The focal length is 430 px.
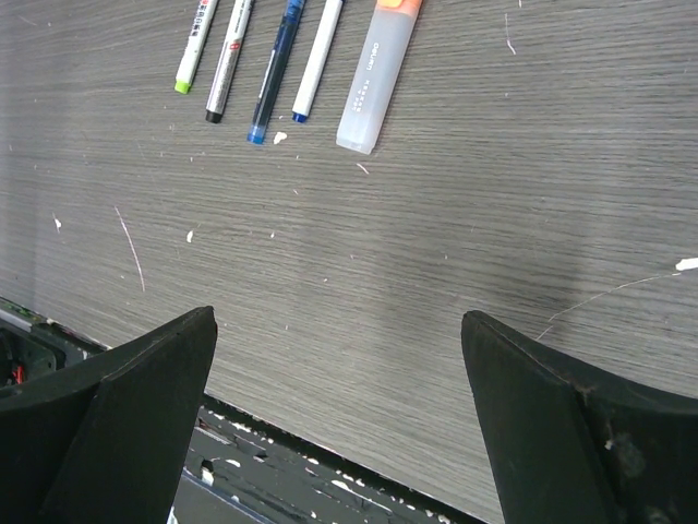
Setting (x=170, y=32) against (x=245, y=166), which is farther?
(x=170, y=32)

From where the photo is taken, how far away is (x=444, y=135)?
0.22m

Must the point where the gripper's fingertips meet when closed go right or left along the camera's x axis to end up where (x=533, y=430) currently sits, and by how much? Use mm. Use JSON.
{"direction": "right", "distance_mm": 44}

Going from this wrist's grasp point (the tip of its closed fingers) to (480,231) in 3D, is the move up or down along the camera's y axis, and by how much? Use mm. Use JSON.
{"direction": "up", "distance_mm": 35}

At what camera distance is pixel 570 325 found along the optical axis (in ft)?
0.65

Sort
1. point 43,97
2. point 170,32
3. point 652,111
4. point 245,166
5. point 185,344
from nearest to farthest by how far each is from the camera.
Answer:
point 185,344, point 652,111, point 245,166, point 170,32, point 43,97

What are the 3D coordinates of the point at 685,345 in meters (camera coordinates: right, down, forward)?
(0.143, 0.033, 0.177)

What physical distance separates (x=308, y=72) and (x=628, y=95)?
165mm

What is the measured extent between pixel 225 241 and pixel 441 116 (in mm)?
170

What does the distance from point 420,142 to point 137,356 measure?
18.1 cm

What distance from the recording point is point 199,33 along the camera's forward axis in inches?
11.65

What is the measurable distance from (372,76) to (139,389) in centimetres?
19.3

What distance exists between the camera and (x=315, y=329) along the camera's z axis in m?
0.27

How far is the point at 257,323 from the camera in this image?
294 millimetres

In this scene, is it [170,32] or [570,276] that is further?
[170,32]

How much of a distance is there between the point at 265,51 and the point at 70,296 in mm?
306

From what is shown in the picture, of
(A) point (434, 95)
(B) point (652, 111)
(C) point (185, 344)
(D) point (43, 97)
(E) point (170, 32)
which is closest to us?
(C) point (185, 344)

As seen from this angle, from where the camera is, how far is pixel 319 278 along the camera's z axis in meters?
0.27

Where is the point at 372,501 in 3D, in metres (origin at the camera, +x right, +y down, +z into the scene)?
(0.018, 0.142, 0.257)

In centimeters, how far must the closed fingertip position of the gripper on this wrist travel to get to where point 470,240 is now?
10.2

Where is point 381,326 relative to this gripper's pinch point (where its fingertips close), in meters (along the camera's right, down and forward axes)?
(0.024, 0.017, 0.098)

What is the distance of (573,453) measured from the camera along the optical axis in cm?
7.8

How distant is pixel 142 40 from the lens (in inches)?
13.30

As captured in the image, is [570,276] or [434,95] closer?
[570,276]

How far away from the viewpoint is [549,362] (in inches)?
3.69

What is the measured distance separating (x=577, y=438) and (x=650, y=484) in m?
0.01

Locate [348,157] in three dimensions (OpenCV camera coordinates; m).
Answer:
(0.003, -0.064, 0.251)
